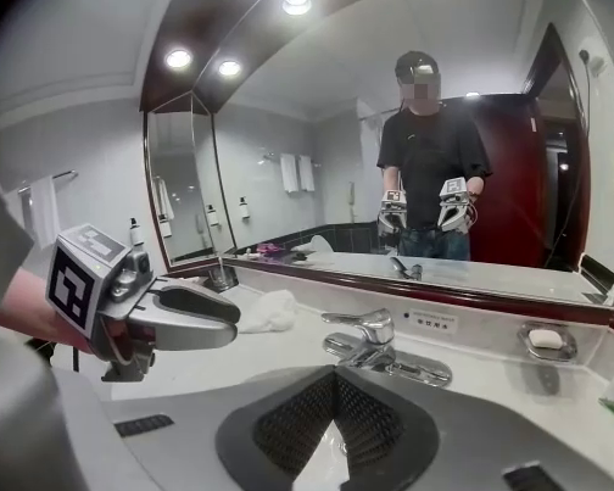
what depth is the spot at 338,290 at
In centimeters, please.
Approx. 45.2 centimetres
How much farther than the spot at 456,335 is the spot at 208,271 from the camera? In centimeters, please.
Approx. 71.1 centimetres
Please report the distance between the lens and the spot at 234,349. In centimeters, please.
Approx. 41.7 centimetres
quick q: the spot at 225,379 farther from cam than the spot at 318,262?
No
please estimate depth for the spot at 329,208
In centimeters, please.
Approx. 208.1 centimetres
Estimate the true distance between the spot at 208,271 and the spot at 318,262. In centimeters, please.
Approx. 61.2 centimetres
